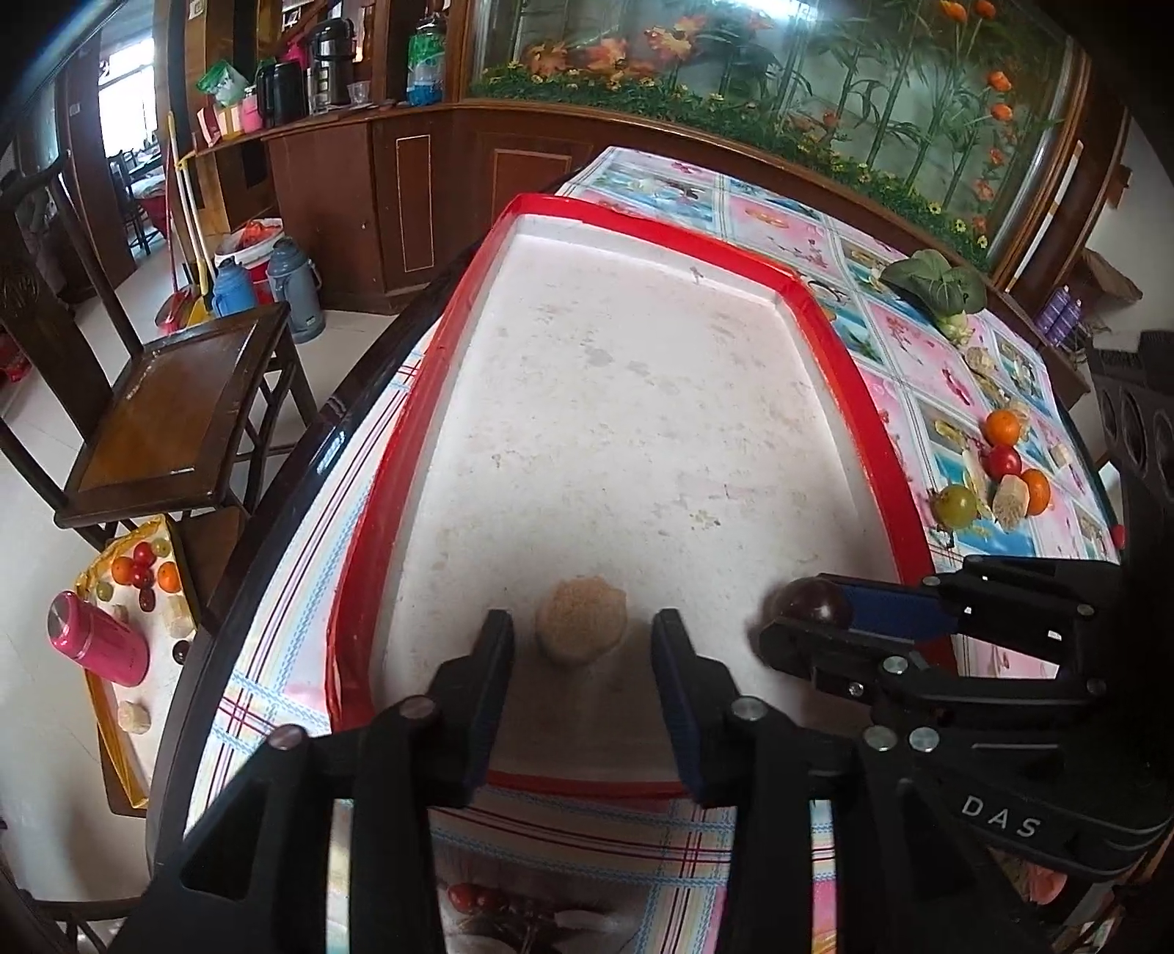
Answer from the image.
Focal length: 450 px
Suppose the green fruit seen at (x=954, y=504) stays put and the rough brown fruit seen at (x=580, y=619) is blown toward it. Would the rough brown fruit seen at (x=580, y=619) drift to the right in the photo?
yes
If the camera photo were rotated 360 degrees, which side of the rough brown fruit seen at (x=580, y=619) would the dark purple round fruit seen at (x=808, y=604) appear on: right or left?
right
